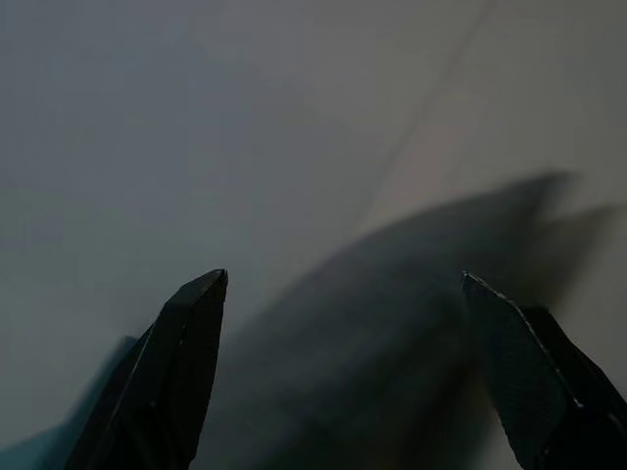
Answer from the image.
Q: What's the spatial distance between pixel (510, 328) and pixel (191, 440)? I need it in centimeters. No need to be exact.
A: approx 7 cm
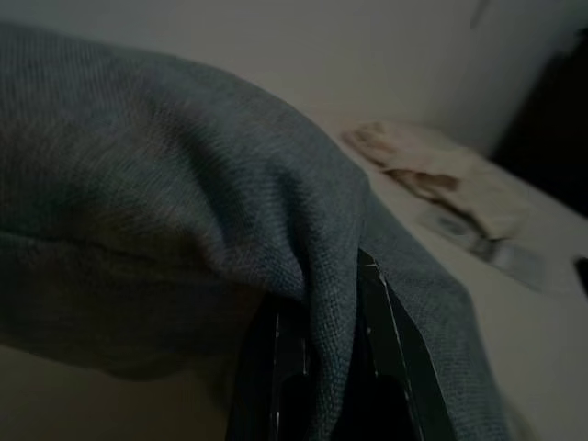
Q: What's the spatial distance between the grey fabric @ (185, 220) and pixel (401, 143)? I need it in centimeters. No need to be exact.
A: approx 77 cm
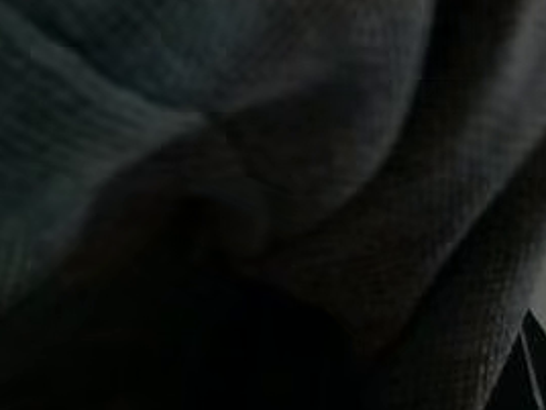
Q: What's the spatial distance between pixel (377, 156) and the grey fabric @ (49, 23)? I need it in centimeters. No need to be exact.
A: approx 3 cm
